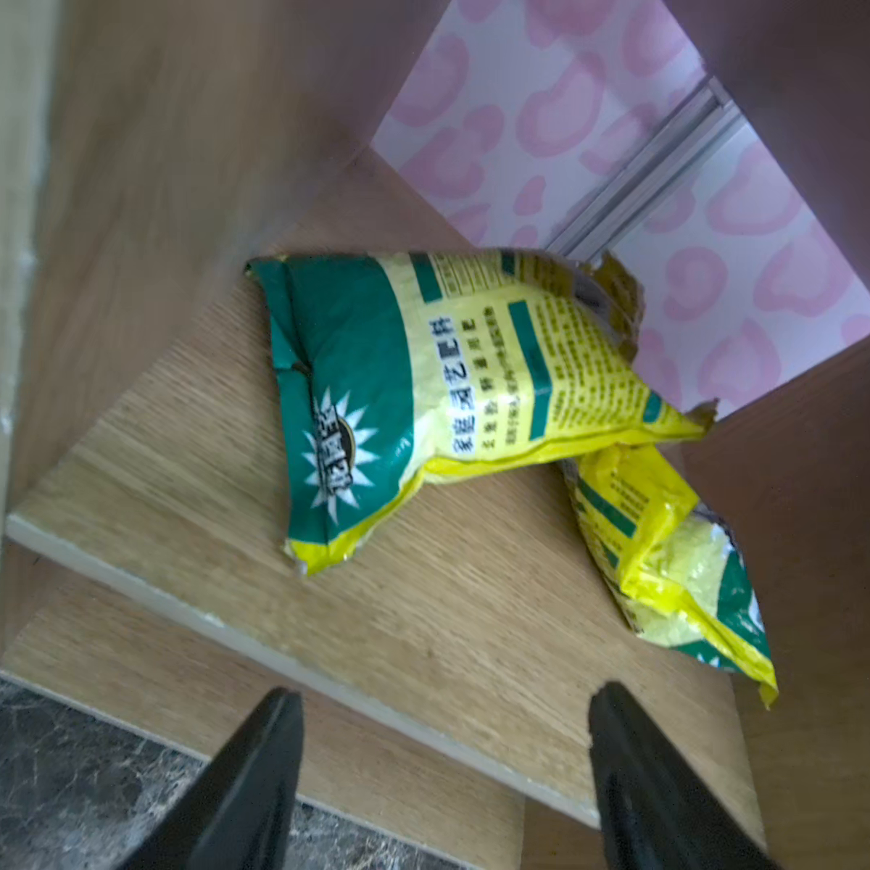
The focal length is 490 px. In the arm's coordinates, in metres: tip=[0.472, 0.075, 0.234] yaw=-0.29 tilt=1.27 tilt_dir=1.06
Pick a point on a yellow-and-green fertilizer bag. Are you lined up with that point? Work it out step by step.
Yellow-and-green fertilizer bag: at (641, 554)
Going straight down, the gripper lands at: (334, 760)
Offset right in the image ≈ 0.090 m
Offset up in the image ≈ 0.063 m
Image right, in the arm's axes = (cos(yaw), sin(yaw)) = (cos(-0.29), sin(-0.29)) = (0.958, -0.286)
Image up, in the arm's axes = (-sin(yaw), cos(yaw)) = (0.286, 0.958)
Move = offset right × image right + offset up × image up = 0.090 × (0.958, -0.286) + 0.063 × (0.286, 0.958) = (0.104, 0.035) m
Target = tip + move = (0.472, 0.075) + (0.104, 0.035) = (0.576, 0.110) m
Distance to move = √(0.104² + 0.035²) = 0.110 m
Lined up (within 0.02 m)? 0.110 ≥ 0.02, so no
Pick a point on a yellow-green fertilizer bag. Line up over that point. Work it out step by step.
Yellow-green fertilizer bag: at (453, 370)
Going straight down, the gripper lands at: (334, 760)
Offset right in the image ≈ -0.003 m
Offset up in the image ≈ 0.085 m
Image right, in the arm's axes = (cos(yaw), sin(yaw)) = (cos(-0.29), sin(-0.29)) = (0.958, -0.286)
Image up, in the arm's axes = (-sin(yaw), cos(yaw)) = (0.286, 0.958)
Move = offset right × image right + offset up × image up = -0.003 × (0.958, -0.286) + 0.085 × (0.286, 0.958) = (0.021, 0.082) m
Target = tip + move = (0.472, 0.075) + (0.021, 0.082) = (0.493, 0.157) m
Distance to move = √(0.021² + 0.082²) = 0.085 m
Lined up before moving (within 0.02 m)? 0.085 ≥ 0.02, so no
